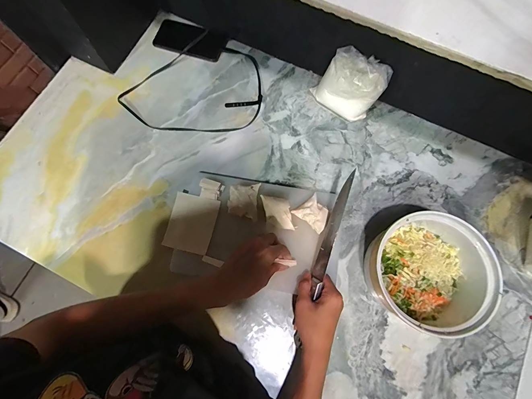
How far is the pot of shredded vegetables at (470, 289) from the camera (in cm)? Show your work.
Edge pixels: (364, 274), (502, 275)
Physical size ≈ 22.5 cm
Size in the image = √((502 − 364)² + (275 − 274)²) = 138 px
Focal length ≈ 280 px
Depth = focal length × physical size ÷ size in the image = 280 × 22.5 ÷ 138 = 45.7 cm
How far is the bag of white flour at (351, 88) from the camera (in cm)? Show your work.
Edge pixels: (373, 56), (334, 113)
Physical size ≈ 13.1 cm
Size in the image = √((373 − 334)² + (113 − 56)²) = 69 px
Depth = focal length × physical size ÷ size in the image = 280 × 13.1 ÷ 69 = 53.2 cm
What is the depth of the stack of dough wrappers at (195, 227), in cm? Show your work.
Edge pixels: (199, 196), (183, 251)
Physical size ≈ 10.6 cm
Size in the image = √((199 − 183)² + (251 − 196)²) = 57 px
Depth = focal length × physical size ÷ size in the image = 280 × 10.6 ÷ 57 = 52.1 cm
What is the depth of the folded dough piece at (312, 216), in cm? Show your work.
Edge pixels: (301, 204), (321, 232)
Physical size ≈ 6.3 cm
Size in the image = √((321 − 301)² + (232 − 204)²) = 34 px
Depth = focal length × physical size ÷ size in the image = 280 × 6.3 ÷ 34 = 51.9 cm
